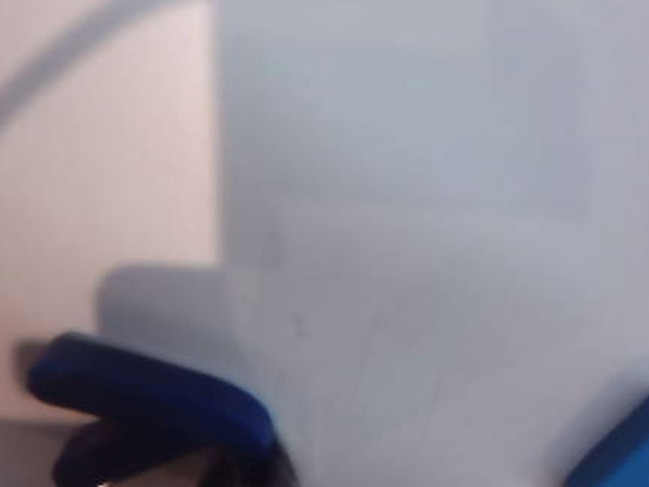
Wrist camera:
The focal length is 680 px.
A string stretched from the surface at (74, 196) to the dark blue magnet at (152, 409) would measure 3.0 cm.
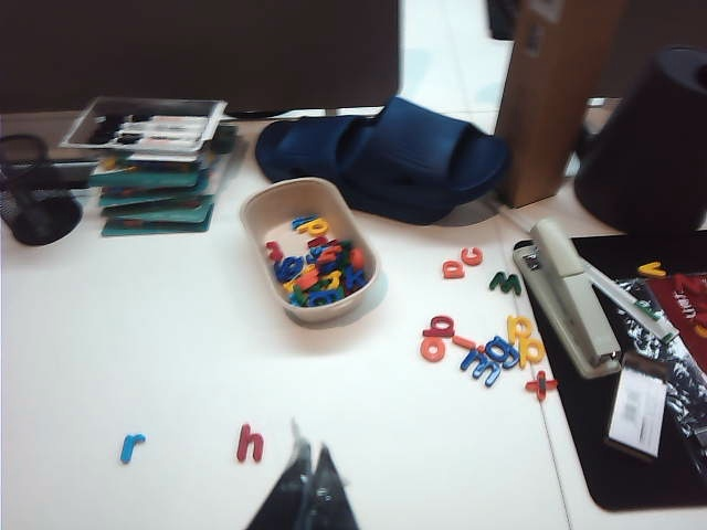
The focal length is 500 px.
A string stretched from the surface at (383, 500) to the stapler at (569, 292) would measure 24.8 cm.
